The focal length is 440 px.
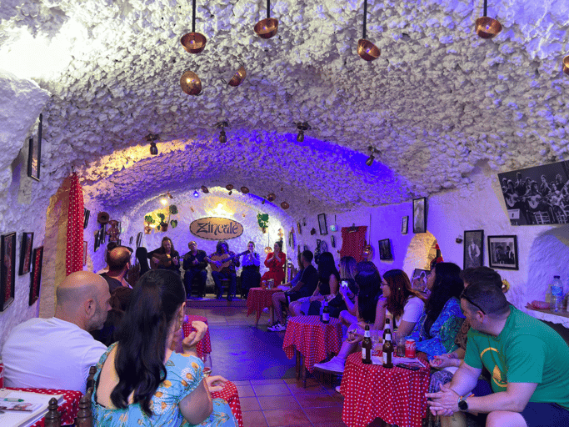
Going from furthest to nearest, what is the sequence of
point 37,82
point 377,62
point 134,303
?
1. point 377,62
2. point 37,82
3. point 134,303

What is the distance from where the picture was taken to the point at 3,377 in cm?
225

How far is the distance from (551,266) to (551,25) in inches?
94.8

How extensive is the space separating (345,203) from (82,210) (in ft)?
16.0

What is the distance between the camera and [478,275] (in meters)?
3.22

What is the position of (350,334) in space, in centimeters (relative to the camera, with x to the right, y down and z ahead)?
(60, 110, 397)

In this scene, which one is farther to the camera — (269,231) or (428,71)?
(269,231)

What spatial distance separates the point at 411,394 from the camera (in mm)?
2944

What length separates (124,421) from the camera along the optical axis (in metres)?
1.63

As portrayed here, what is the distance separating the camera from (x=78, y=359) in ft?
7.38

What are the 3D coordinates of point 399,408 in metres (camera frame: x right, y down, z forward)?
(0.78, 1.31, 2.96)

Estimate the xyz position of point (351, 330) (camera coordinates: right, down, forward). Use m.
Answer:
(0.62, 1.07, 4.01)

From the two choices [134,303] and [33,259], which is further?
[33,259]

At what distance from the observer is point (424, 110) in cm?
406

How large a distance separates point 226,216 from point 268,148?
26.8 feet

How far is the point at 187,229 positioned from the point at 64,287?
1177 cm

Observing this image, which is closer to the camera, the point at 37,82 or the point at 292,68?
the point at 37,82

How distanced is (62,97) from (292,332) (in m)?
3.32

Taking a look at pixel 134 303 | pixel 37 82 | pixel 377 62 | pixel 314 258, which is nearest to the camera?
pixel 134 303

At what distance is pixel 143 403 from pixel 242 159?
5984mm

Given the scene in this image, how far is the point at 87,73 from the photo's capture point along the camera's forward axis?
3058mm

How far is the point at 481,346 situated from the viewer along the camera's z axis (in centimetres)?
255

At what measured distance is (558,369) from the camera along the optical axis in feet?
7.51
